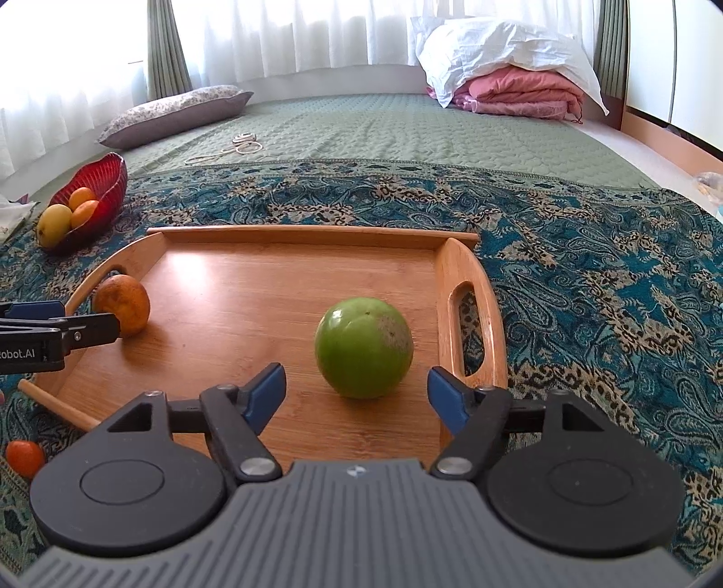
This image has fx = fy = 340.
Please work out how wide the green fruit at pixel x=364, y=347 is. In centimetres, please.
5.6 centimetres
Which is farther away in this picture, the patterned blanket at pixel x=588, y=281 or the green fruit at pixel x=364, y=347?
the patterned blanket
